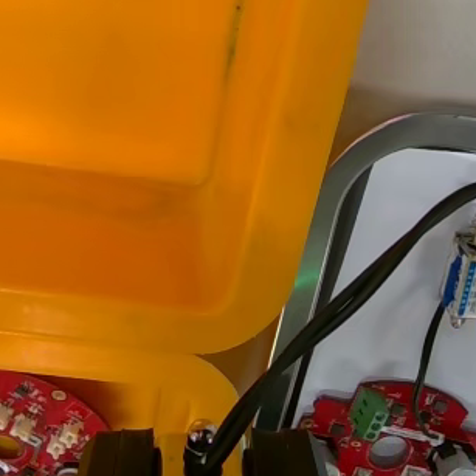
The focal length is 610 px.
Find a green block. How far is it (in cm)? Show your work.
Pixel: (368, 413)
Endpoints: (360, 438), (376, 391)
Size in the image = √((376 − 360)² + (438 − 391)²) = 50 px
Physical size ≈ 2.1 cm
Depth = focal length × physical size / size in the image = 610 × 2.1 / 50 = 25.6 cm
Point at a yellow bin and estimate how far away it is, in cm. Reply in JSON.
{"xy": [104, 24], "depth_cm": 19.9}
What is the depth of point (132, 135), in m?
0.215
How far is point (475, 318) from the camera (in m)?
0.251
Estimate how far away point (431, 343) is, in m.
0.250
